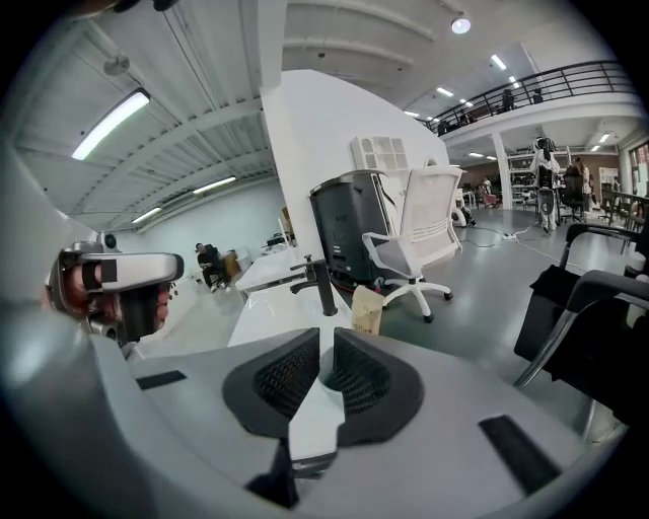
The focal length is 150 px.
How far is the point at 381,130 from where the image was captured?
2318 mm

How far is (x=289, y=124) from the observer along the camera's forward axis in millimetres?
1302

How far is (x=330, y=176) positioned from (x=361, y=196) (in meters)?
1.37

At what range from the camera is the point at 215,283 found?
347.7 cm

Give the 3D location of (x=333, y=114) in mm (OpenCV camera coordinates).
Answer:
(143, -2423, 2083)

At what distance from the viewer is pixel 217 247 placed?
434.5cm

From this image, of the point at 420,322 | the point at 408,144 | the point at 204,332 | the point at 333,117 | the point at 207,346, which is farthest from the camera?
the point at 408,144

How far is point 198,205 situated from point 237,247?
1.87m

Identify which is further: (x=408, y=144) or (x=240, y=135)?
(x=408, y=144)

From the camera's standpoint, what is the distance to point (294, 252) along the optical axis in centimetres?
145.4

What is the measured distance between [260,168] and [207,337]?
13.340 ft

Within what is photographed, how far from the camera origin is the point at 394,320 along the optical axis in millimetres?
922

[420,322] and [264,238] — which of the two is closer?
[420,322]

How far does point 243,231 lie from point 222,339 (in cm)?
363.1

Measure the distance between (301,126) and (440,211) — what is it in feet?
7.82

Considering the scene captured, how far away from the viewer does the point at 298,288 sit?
43.4cm

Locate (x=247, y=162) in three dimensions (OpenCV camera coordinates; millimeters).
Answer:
(-1781, -2151, 3037)

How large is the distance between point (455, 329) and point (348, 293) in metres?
0.90

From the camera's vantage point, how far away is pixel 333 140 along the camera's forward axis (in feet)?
7.15

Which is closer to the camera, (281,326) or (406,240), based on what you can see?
(281,326)

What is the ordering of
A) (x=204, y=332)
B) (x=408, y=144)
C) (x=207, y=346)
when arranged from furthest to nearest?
(x=408, y=144) → (x=204, y=332) → (x=207, y=346)

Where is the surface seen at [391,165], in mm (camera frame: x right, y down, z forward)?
(1180, -1576, 2356)

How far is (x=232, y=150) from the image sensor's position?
8.407 ft
